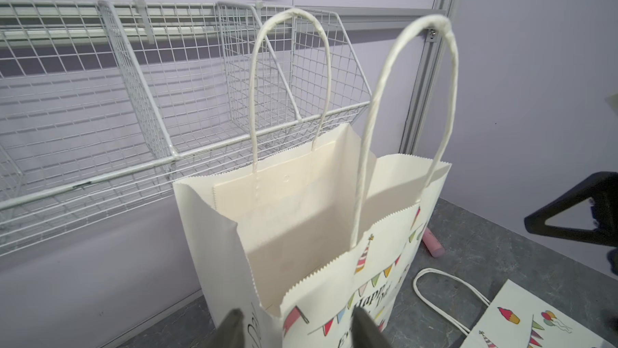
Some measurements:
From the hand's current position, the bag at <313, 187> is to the right.
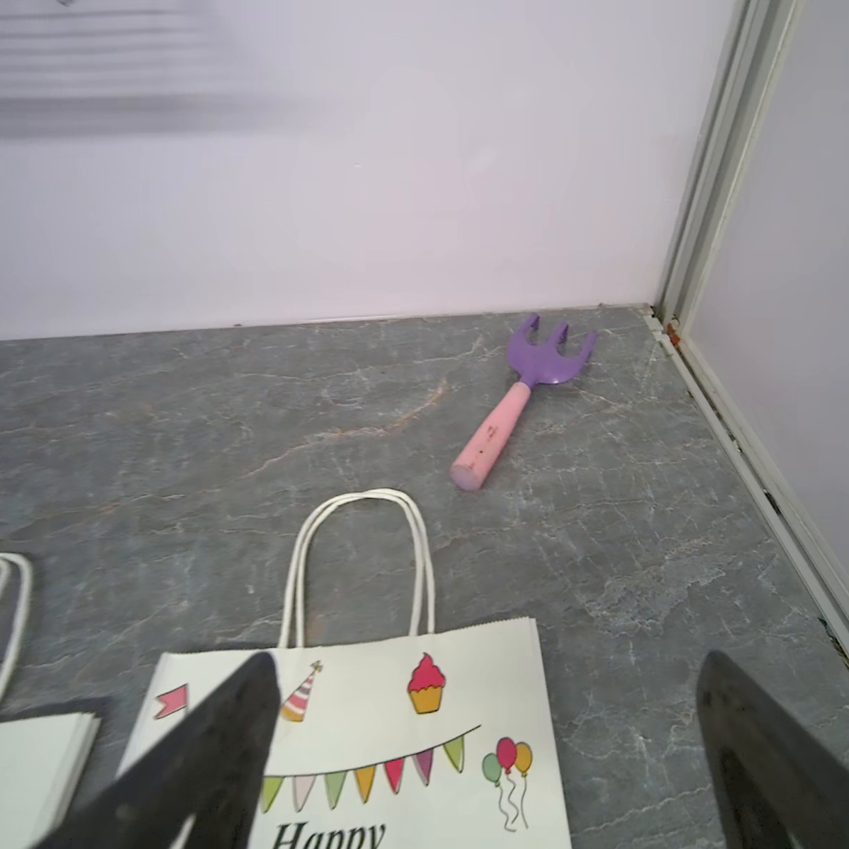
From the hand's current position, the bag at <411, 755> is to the left.
